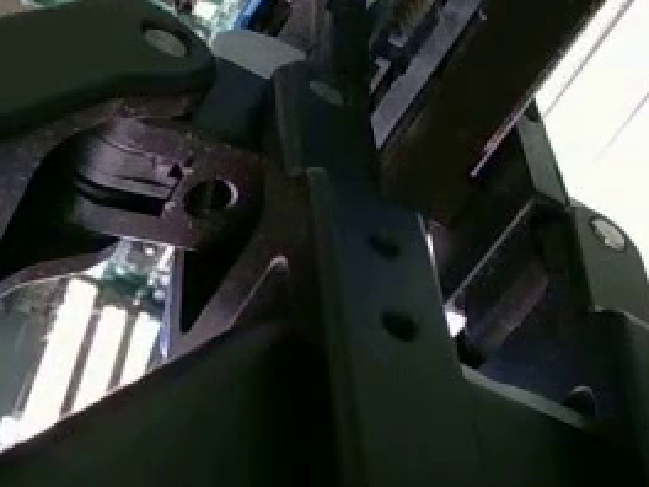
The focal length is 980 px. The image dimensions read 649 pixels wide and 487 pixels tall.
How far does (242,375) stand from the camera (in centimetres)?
8.2

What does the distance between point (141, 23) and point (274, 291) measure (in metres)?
0.035

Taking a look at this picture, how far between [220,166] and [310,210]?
0.023 metres

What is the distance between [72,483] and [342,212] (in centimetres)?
3.8

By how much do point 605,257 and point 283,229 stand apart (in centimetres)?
4.5

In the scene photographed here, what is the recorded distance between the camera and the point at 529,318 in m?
0.122

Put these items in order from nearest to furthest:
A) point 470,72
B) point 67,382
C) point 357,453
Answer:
point 357,453, point 470,72, point 67,382

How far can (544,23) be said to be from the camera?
121 mm

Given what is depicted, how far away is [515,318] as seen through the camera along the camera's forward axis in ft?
0.412

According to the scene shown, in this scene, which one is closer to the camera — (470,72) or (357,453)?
(357,453)

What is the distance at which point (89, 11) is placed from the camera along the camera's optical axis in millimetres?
104

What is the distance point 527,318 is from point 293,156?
40 millimetres

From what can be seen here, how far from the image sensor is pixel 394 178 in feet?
0.433

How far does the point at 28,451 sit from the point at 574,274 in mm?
69

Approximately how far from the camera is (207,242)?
0.117m

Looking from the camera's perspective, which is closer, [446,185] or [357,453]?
[357,453]

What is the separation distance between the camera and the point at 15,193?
0.096 m

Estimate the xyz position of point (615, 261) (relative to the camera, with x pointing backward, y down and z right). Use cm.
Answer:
(-12.0, 0.2, 3.6)

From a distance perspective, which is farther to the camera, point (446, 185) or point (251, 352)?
point (446, 185)

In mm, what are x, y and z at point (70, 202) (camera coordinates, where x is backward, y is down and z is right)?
(-107, -5, -28)

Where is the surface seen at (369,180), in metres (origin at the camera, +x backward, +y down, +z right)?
(-0.101, -0.007, 0.005)

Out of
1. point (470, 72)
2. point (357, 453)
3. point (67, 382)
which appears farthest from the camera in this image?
point (67, 382)

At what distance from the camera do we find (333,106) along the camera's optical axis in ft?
0.369
